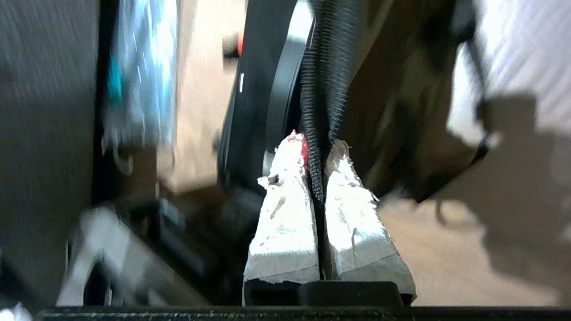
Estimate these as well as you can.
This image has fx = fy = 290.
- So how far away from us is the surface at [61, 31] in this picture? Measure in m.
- 0.490 metres
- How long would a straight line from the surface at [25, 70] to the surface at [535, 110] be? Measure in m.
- 0.752 metres
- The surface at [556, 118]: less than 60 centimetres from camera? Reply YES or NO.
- YES
